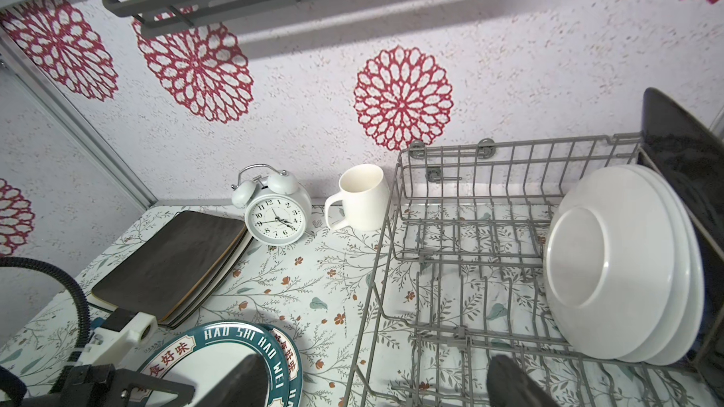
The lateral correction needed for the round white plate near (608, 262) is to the right.
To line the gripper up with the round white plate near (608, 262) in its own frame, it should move 201 millimeters to the right and 49 millimeters down.
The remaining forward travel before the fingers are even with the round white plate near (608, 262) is 134 millimeters.
